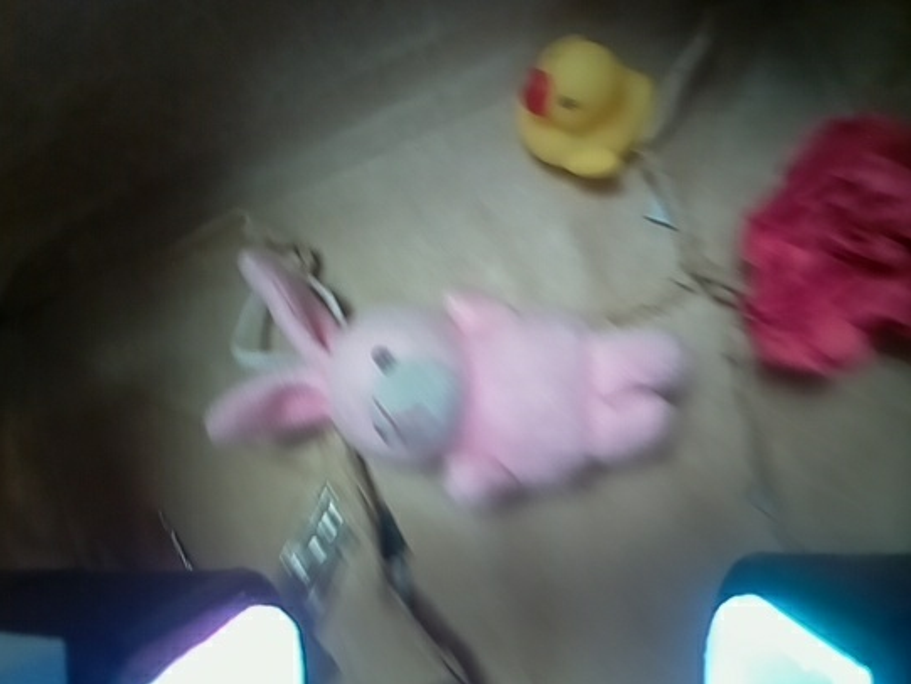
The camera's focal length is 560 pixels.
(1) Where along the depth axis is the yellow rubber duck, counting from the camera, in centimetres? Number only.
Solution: 12.6
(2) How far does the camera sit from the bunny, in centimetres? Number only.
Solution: 11.9
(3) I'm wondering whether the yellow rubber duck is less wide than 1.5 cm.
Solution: No.
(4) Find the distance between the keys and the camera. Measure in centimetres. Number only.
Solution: 14.7
